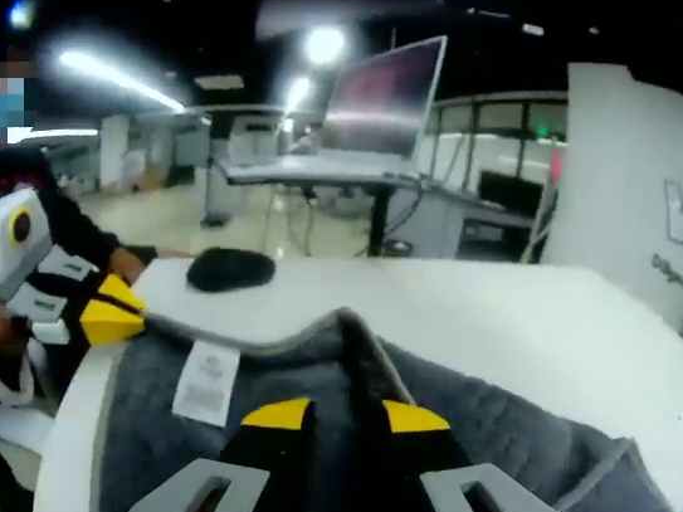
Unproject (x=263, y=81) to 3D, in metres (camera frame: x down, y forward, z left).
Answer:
(-2.951, 3.614, 1.266)

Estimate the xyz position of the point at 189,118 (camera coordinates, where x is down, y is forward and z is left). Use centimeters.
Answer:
(-227.6, 337.2, 241.1)

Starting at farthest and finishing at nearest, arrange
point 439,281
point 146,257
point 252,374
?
point 146,257 → point 439,281 → point 252,374

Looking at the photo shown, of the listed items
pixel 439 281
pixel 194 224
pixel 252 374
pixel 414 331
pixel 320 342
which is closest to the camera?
pixel 252 374

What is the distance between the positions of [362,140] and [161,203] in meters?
4.077

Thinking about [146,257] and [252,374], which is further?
[146,257]

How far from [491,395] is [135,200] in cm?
475.9

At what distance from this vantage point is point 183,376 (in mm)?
120

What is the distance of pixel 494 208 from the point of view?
1.888 meters

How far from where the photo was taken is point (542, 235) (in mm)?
1966

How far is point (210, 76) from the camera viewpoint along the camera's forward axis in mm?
3145

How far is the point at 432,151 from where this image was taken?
14.227 ft

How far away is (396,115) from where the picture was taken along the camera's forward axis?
1.225 ft

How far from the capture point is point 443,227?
78.43 inches

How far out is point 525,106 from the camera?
2511mm

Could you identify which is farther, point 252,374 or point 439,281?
point 439,281

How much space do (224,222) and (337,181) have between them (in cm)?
313.4

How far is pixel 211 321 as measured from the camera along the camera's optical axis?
0.663 feet

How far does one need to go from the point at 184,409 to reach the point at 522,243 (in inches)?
105.15

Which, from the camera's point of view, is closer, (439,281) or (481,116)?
(439,281)

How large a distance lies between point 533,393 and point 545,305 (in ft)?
0.756

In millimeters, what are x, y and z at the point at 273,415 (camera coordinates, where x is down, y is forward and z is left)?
(58, 82, 25)

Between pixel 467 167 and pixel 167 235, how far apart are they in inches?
164.86
